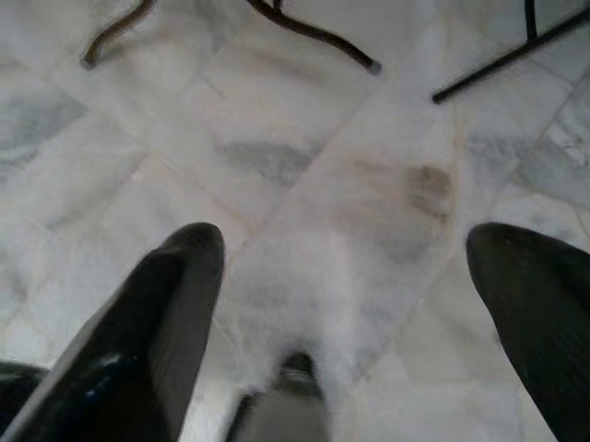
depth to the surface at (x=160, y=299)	6.1 centimetres
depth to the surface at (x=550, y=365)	6.8 centimetres
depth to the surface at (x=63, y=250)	71.6 centimetres
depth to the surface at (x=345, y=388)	62.9 centimetres
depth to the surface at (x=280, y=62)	81.6 centimetres
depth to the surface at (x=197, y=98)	79.9 centimetres
